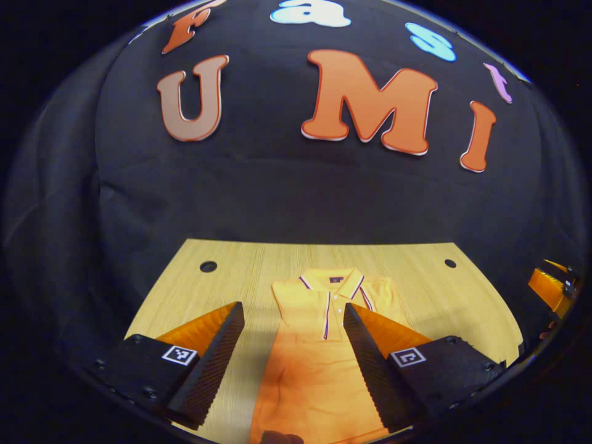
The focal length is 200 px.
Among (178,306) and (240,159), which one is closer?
(178,306)

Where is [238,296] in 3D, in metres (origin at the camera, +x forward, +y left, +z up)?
(0.455, 0.146, -0.216)

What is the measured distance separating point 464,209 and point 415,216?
26.0 centimetres

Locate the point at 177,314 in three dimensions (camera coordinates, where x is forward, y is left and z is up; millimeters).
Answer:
(371, 291, -255)

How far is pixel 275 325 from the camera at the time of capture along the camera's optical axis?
0.381 m

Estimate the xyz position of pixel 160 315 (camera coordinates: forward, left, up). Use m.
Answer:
(0.353, 0.338, -0.262)

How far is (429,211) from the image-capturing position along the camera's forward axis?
62.3cm

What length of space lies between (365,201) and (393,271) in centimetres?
27.1

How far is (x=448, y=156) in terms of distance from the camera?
50.5 cm

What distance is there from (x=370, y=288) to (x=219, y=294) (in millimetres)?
405

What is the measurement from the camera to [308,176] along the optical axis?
0.575 metres

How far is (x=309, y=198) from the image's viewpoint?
0.612m

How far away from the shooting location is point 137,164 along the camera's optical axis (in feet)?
1.731

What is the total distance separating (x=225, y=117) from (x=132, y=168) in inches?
17.13

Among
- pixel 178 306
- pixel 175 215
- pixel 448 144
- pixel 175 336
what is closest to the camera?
pixel 175 336

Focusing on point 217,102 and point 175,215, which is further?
point 175,215

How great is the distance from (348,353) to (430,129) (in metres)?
0.740

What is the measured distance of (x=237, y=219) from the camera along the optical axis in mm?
654

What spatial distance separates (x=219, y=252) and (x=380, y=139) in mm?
658

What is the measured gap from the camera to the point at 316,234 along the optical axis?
678 mm

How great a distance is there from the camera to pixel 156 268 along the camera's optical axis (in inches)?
27.01

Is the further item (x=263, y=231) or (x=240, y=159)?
(x=263, y=231)

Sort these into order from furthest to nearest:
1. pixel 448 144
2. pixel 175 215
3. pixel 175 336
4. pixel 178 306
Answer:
1. pixel 175 215
2. pixel 448 144
3. pixel 178 306
4. pixel 175 336
